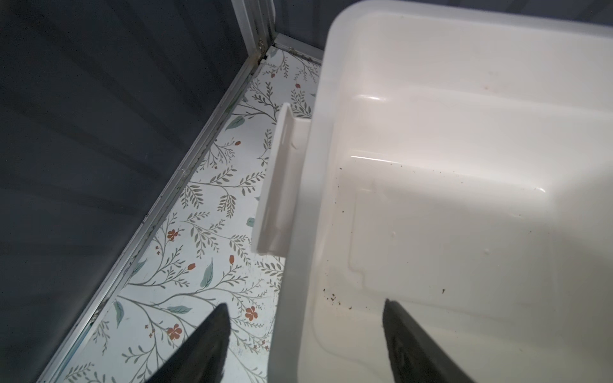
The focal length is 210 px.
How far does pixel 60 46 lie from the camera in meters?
0.176

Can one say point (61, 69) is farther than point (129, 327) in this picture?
No

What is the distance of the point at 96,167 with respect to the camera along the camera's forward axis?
23.8 cm

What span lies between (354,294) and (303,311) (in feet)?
0.571

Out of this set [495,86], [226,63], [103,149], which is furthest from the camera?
[226,63]

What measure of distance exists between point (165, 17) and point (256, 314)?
334 mm

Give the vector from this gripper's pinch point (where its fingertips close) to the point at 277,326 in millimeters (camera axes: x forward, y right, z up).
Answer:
(2, -12, -5)

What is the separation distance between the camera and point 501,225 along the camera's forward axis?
25.9 centimetres

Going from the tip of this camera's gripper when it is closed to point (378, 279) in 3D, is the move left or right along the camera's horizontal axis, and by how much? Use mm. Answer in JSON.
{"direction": "right", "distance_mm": 83}

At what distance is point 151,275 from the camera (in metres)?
0.266

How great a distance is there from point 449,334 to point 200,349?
10.43 inches

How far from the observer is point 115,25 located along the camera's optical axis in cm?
20.3

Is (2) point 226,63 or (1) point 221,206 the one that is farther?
(2) point 226,63

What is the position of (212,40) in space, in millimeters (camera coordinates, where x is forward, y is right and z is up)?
(314, -138, 206)

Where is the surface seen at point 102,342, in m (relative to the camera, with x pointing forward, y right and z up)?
(0.248, -0.237, -0.163)

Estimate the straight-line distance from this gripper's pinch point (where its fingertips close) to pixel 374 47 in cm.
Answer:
17.3

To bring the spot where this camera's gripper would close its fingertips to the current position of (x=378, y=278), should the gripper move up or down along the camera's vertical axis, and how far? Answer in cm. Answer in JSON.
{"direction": "down", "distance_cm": 4.3}

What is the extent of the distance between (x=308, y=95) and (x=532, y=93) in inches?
9.58

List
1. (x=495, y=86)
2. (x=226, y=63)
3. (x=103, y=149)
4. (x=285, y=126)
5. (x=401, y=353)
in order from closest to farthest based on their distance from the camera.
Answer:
1. (x=401, y=353)
2. (x=285, y=126)
3. (x=495, y=86)
4. (x=103, y=149)
5. (x=226, y=63)

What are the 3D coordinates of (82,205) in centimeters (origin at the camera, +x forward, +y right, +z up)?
(24.0, -25.1, -1.4)

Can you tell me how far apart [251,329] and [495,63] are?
12.74 inches

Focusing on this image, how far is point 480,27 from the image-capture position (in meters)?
0.140

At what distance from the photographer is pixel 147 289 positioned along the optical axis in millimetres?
262

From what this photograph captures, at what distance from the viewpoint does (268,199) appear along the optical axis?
13.3cm

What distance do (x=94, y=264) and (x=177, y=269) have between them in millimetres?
119

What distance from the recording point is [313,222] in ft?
0.349

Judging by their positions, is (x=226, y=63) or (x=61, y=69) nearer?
(x=61, y=69)
